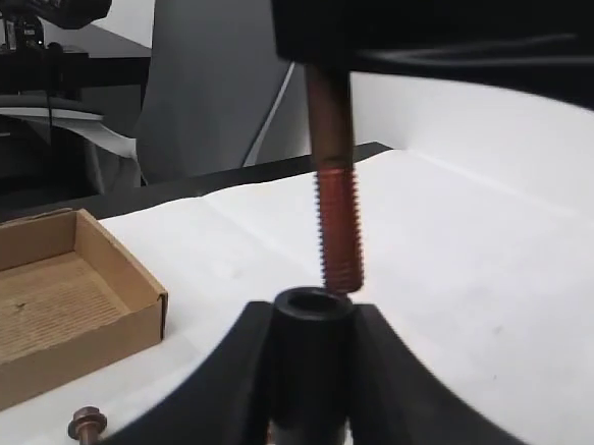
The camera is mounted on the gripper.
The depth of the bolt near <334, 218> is 108 millimeters.
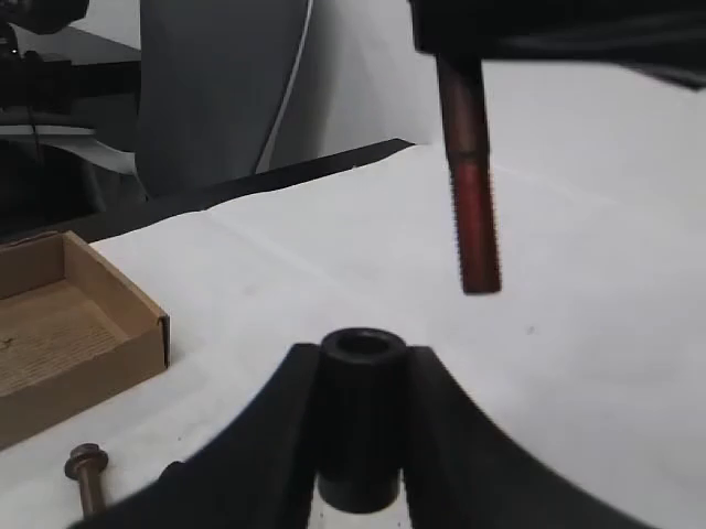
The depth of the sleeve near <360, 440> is 101 millimeters.
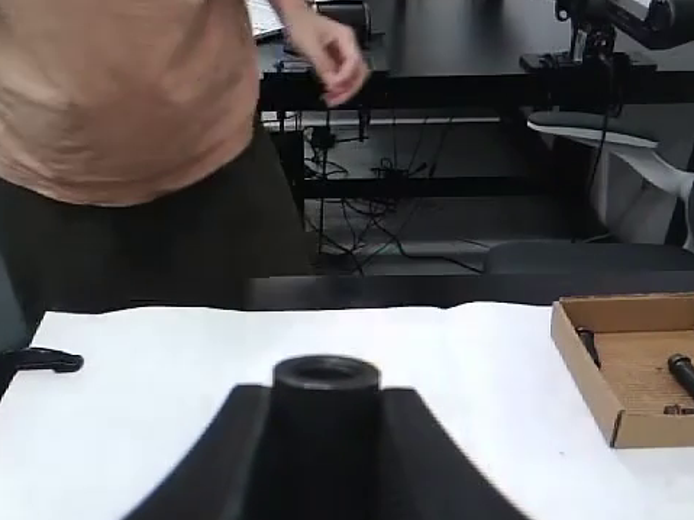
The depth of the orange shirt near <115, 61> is 712 millimeters.
